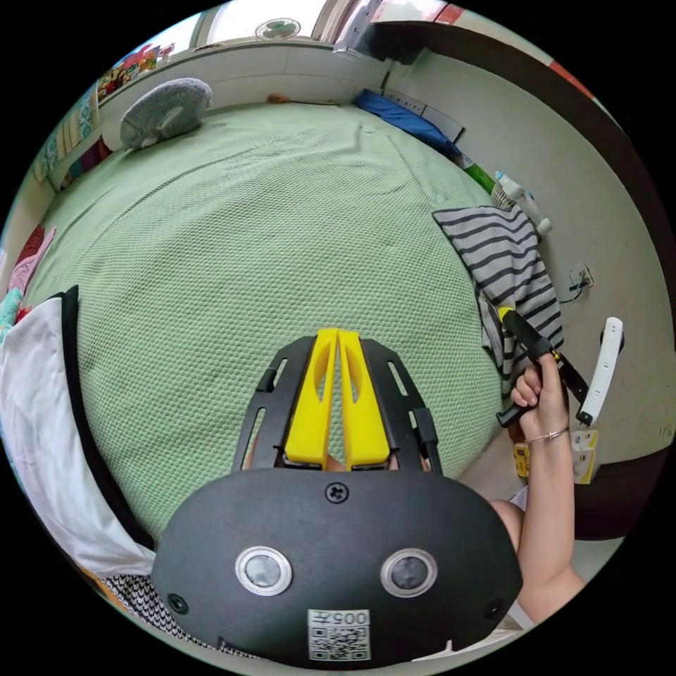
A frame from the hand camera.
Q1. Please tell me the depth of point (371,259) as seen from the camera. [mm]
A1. The distance between the camera and point (371,259) comes out to 251 millimeters.

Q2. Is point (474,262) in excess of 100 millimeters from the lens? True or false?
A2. true

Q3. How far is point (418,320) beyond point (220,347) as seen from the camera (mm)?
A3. The additional distance from the camera to point (418,320), beyond point (220,347), is 48 millimeters.

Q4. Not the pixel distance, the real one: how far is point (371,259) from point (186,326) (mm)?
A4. The vector from point (371,259) to point (186,326) has a length of 245 millimeters.

